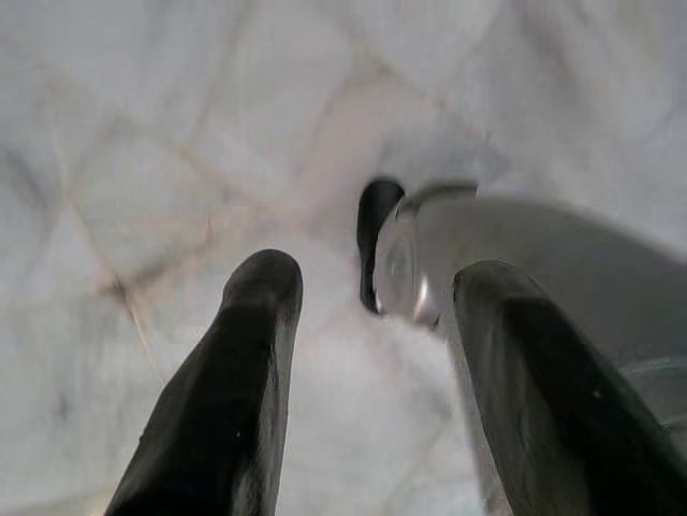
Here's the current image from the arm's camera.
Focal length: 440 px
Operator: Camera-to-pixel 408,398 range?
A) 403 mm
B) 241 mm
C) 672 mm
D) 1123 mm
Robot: C
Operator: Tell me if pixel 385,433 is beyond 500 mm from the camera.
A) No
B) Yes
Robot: B
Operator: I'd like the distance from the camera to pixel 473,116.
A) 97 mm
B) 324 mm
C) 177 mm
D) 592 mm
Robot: D
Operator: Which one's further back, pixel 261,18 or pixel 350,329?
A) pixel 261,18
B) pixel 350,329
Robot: B
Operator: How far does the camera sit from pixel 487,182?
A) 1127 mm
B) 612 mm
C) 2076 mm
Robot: B
